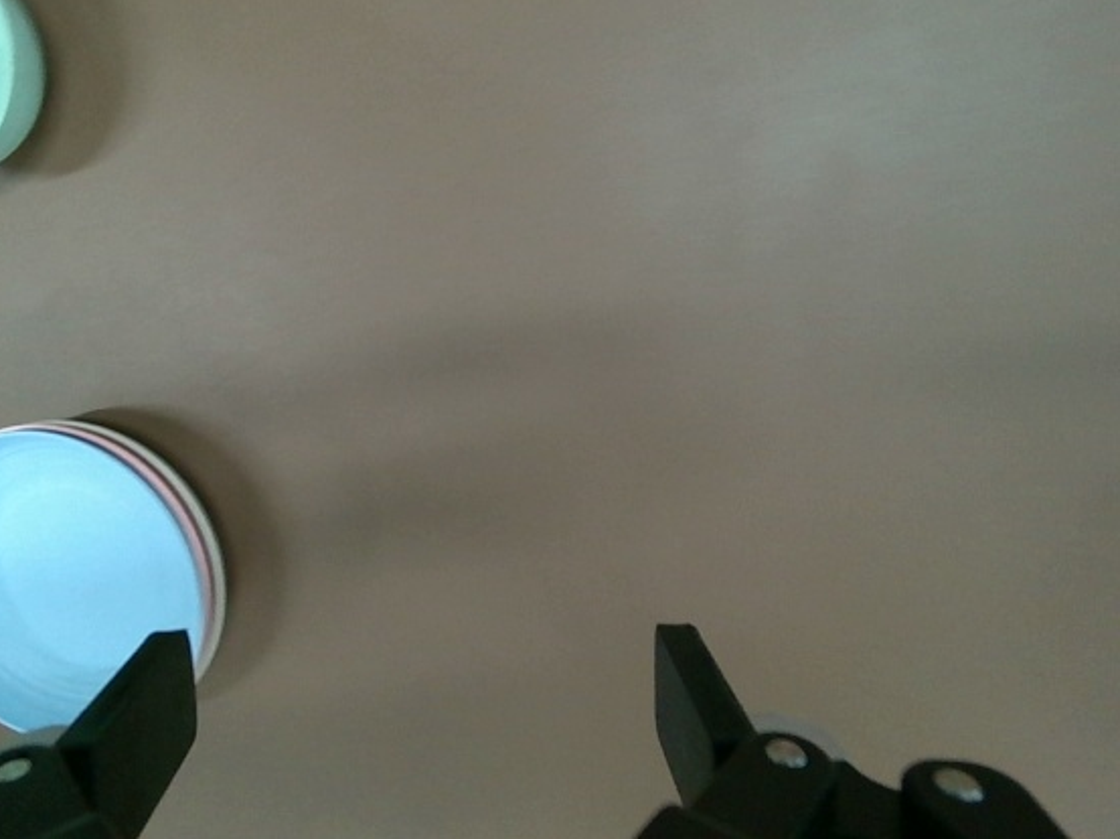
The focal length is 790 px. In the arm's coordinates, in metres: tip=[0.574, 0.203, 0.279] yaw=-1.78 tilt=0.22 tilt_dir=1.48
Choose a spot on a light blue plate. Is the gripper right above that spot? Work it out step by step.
Light blue plate: at (47, 556)
Where the gripper would land: (563, 390)
Gap right in the picture ≈ -0.305 m
Gap up in the picture ≈ -0.100 m
Picture right, in the arm's axes = (cos(yaw), sin(yaw)) = (cos(-1.78), sin(-1.78)) = (-0.208, -0.978)
Picture up, in the arm's axes = (-sin(yaw), cos(yaw)) = (0.978, -0.208)
Move = gap right * picture right + gap up * picture up = -0.305 * (-0.208, -0.978) + (-0.100) * (0.978, -0.208) = (-0.034, 0.319) m
Goal = tip + move = (0.574, 0.203) + (-0.034, 0.319) = (0.540, 0.522) m
Distance to move = sqrt((-0.034)^2 + 0.319^2) = 0.321 m
Lined up (within 0.02 m)? 0.321 >= 0.02, so no
